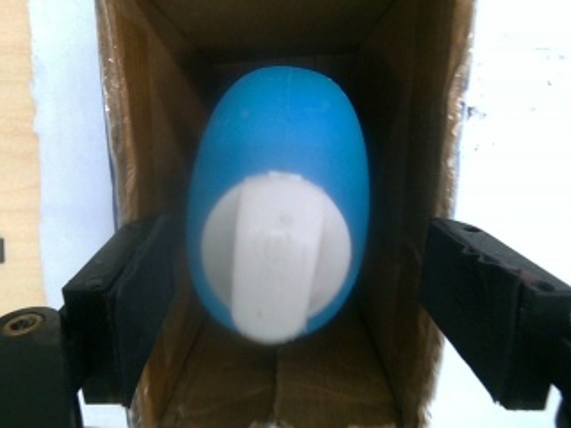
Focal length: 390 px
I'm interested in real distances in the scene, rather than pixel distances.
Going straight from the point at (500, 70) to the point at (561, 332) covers 25 cm.
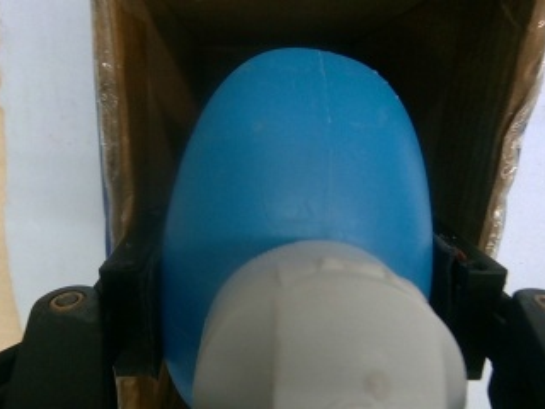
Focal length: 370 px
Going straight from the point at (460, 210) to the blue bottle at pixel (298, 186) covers 4 cm.
